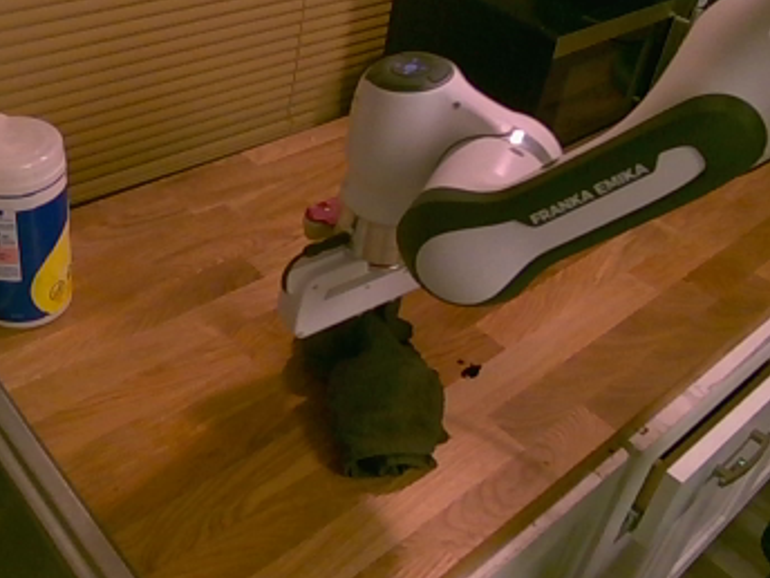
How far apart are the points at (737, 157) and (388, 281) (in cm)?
35.8
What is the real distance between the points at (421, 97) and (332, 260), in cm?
18.0
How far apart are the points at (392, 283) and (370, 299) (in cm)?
2.6
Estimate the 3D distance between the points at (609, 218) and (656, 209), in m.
0.03
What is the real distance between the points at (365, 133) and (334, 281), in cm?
14.7
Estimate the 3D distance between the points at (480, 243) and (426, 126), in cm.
11.7
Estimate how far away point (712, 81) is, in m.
0.54
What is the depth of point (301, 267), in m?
0.78
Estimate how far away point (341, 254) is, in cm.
79.8
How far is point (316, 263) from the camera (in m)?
0.79
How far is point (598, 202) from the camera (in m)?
0.58
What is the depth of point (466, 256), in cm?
62.9
